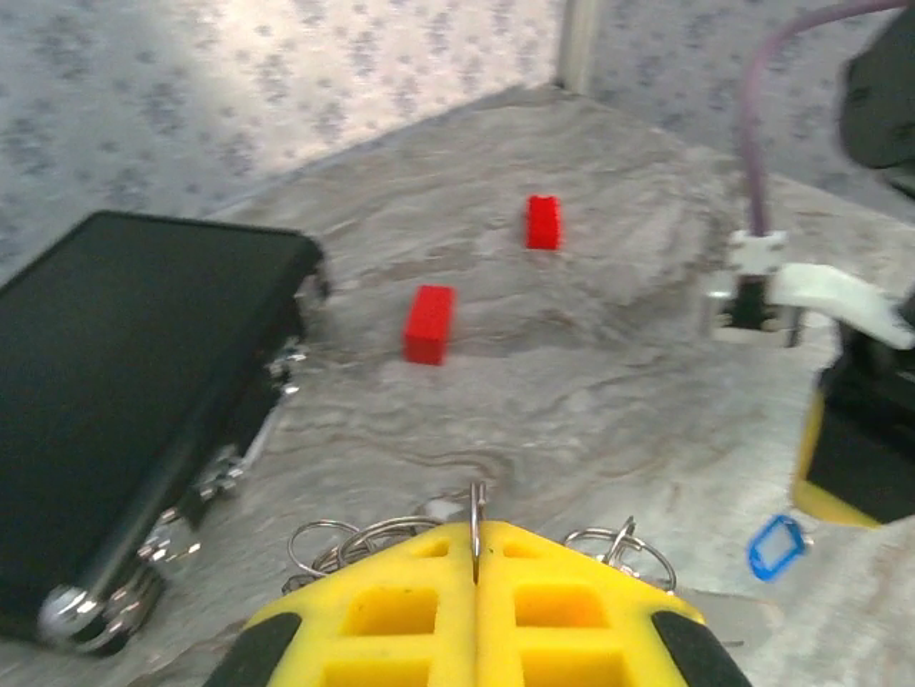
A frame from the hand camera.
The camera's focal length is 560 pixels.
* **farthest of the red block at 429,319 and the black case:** the red block
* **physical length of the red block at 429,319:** 6.4 cm
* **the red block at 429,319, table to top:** 3.1 cm
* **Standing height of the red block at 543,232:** 2.3 cm
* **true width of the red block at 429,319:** 3.2 cm
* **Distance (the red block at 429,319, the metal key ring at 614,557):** 20.8 cm
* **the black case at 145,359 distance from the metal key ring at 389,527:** 18.0 cm
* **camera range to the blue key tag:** 33.4 cm
